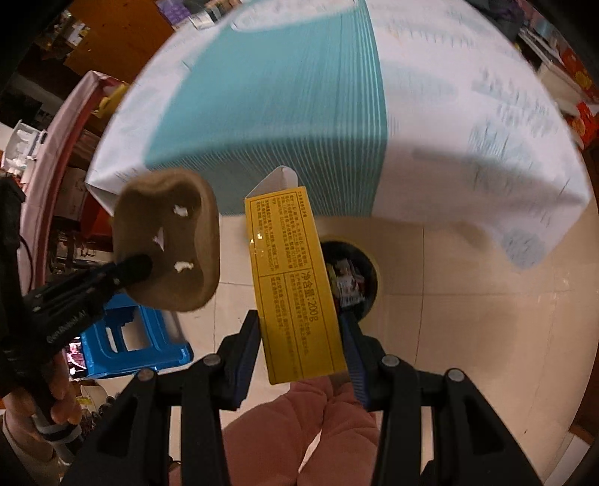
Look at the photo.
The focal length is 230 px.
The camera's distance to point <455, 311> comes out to 0.65 metres.
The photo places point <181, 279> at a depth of 0.17 metres.
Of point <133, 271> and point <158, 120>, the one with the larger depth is point <158, 120>.
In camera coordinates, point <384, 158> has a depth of 0.14 metres.
